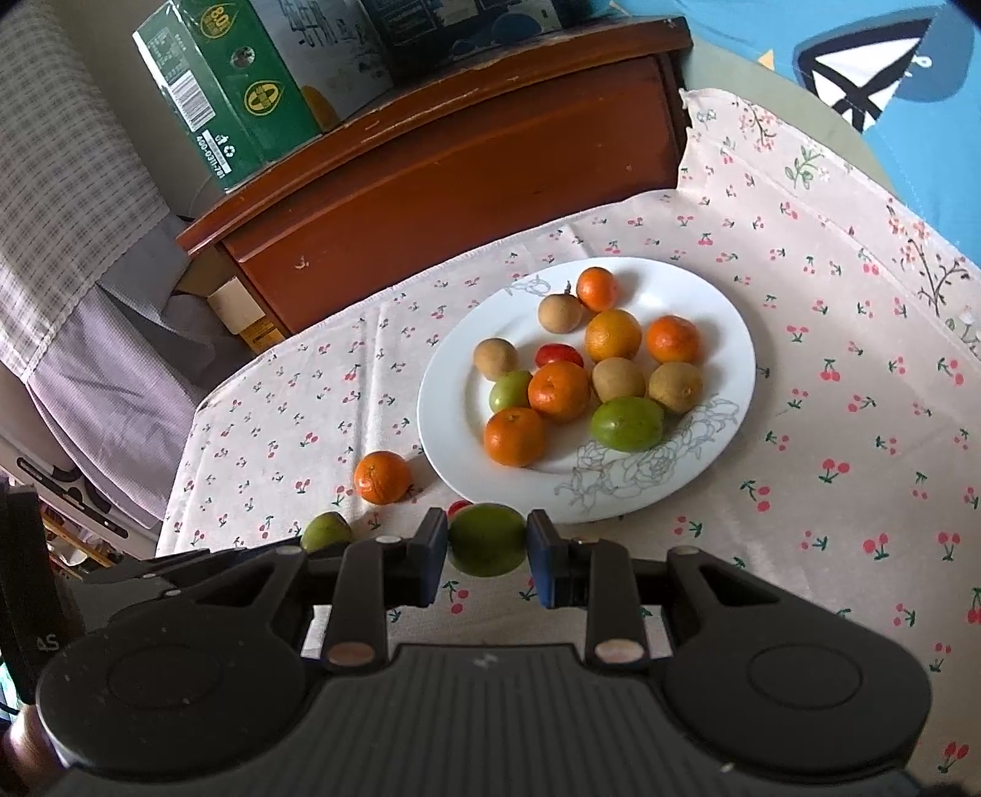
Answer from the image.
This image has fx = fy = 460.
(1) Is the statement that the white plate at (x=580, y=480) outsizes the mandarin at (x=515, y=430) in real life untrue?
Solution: no
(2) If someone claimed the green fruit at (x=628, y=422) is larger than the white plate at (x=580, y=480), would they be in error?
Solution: yes
